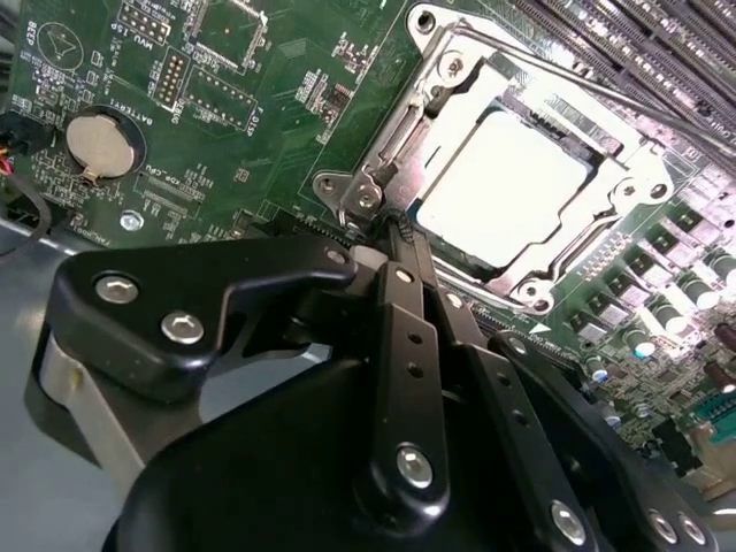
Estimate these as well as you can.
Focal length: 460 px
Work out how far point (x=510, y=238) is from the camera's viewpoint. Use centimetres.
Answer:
15.3 cm
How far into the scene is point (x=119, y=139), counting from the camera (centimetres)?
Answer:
13.7 cm
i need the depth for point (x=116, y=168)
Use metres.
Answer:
0.142 m
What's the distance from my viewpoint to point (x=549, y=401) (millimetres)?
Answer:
104 mm
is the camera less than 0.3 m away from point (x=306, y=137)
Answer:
Yep
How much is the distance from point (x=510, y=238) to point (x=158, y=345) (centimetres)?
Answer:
11.8 cm
